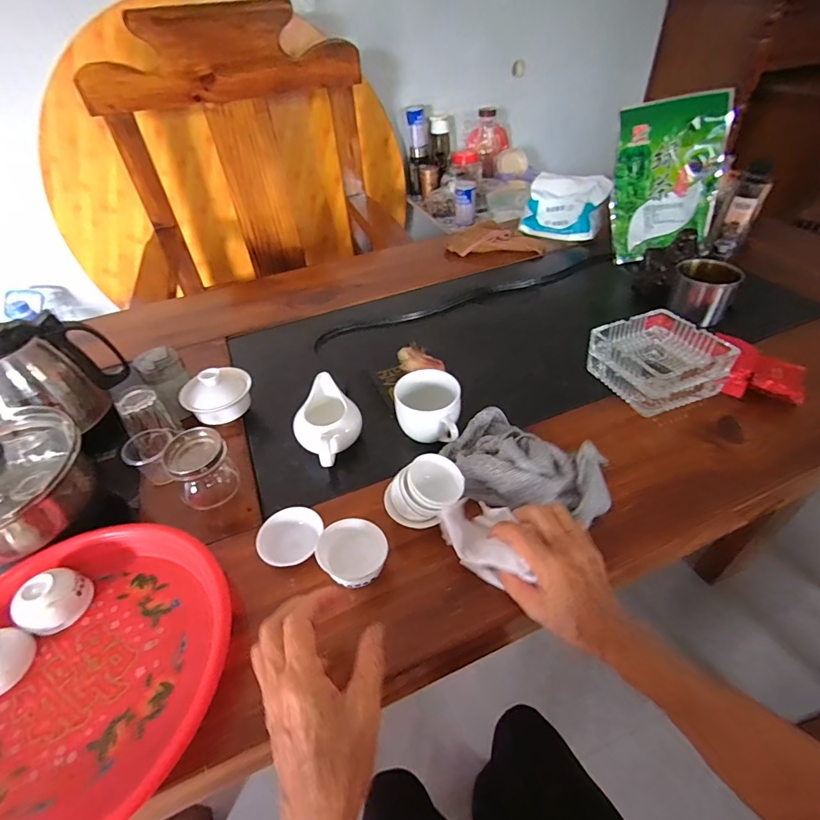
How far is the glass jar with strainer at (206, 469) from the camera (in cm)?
48.6
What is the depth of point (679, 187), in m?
0.752
